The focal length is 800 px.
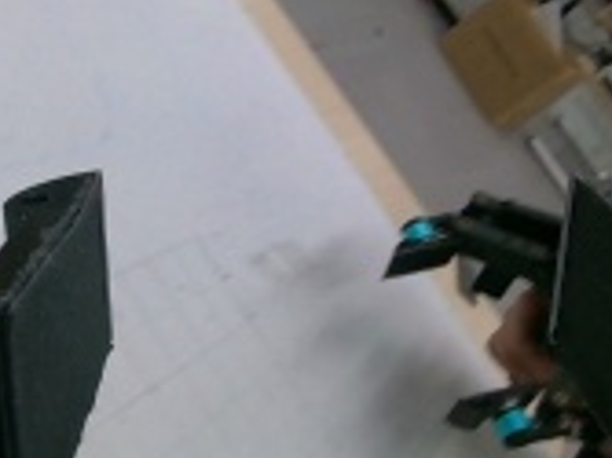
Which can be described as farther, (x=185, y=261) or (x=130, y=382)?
(x=185, y=261)

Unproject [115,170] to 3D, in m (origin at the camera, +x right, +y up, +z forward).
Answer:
(-0.090, 0.028, 0.370)

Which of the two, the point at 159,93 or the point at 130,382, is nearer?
the point at 130,382

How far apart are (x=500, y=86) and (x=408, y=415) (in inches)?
112.81

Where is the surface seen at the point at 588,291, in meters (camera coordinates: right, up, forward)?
(0.034, -0.007, 0.100)

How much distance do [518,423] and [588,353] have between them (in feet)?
1.18

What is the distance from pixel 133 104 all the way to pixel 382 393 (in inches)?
8.12

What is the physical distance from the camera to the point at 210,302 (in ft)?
1.22

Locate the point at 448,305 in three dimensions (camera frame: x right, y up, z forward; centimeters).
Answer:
(9.8, -5.3, 56.4)

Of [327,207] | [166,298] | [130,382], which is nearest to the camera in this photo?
[130,382]

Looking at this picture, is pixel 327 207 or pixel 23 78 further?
pixel 327 207

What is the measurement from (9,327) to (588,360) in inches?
2.63

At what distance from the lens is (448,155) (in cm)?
264.4

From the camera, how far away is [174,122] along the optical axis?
0.43 meters

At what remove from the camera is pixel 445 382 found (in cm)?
49.8

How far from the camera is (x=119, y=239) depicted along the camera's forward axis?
1.143 ft

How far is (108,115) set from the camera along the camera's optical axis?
390 millimetres

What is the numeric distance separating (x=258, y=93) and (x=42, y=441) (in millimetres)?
453

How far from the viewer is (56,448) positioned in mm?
81

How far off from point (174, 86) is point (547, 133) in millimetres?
3562

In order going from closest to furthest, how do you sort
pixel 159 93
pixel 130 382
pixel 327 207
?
pixel 130 382 → pixel 159 93 → pixel 327 207

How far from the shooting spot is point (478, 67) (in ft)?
10.41

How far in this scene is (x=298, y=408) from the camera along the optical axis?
38.2cm
